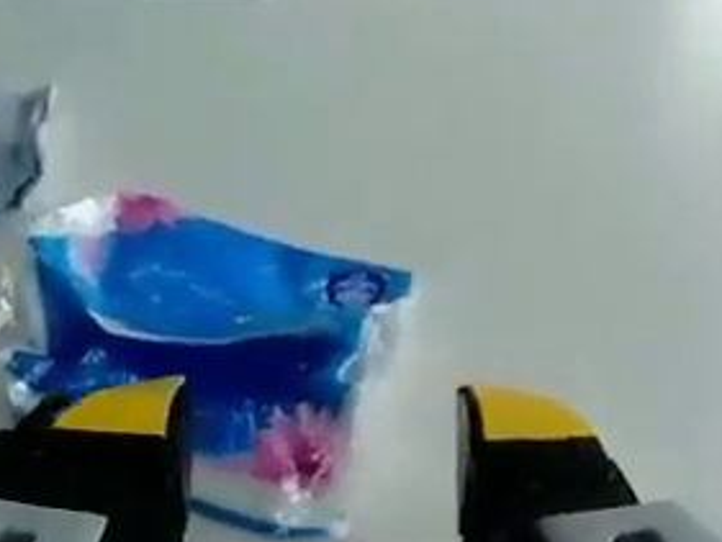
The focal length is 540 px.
the spot at pixel <289, 219> depth (from camera): 0.24m
distant one of the spot at pixel <368, 499>, the spot at pixel <147, 114>: the spot at pixel <147, 114>
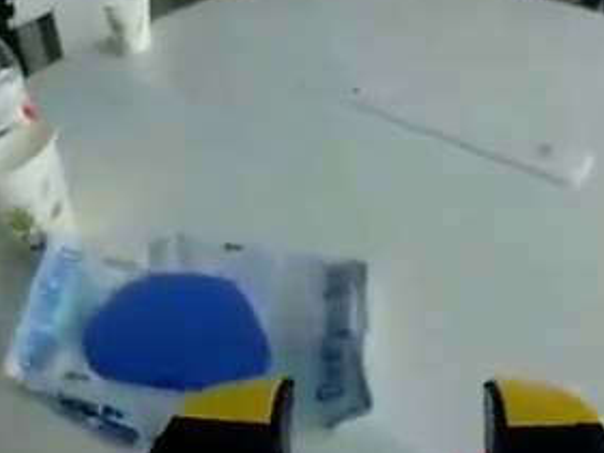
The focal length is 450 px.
the spot at pixel <302, 245> depth (from camera): 0.30m
distant one of the spot at pixel <173, 149>, the spot at pixel <69, 84>: the spot at pixel <69, 84>
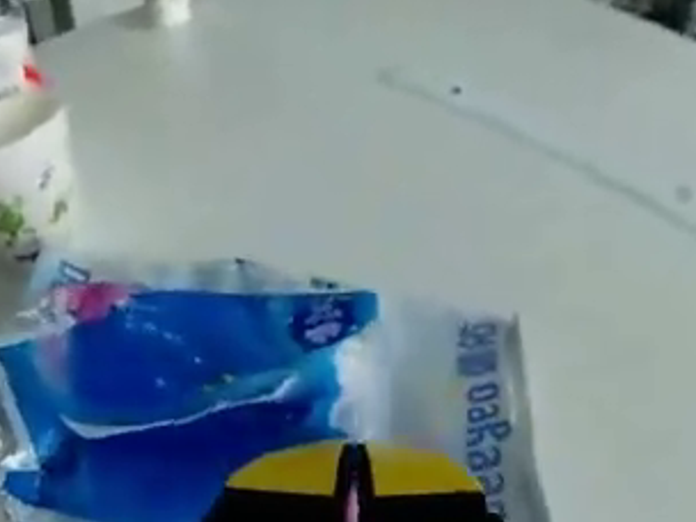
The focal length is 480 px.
the spot at pixel <420, 278> depth (from camera): 0.23m
distant one of the spot at pixel <124, 312>, the spot at pixel <218, 159>: the spot at pixel <218, 159>
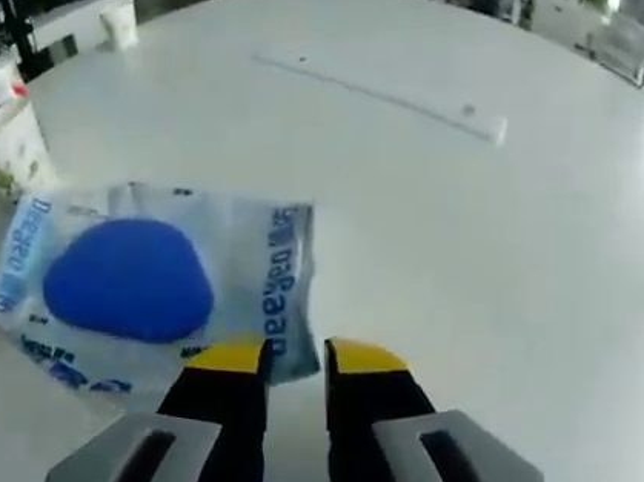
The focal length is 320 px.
the spot at pixel <486, 356> depth (from camera): 0.14m
distant one of the spot at pixel <126, 347>, the spot at pixel <28, 88>: the spot at pixel <28, 88>
